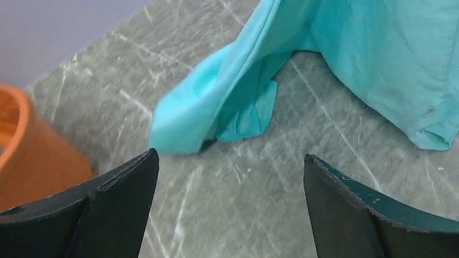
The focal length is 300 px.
Input: How much lateral travel brings the tool tip in line with the teal cloth near 378,5?
Output: 14.6 cm right.
Input: how far do I still have to push forward to be even with the teal cloth near 378,5
Output: Roughly 21.4 cm.
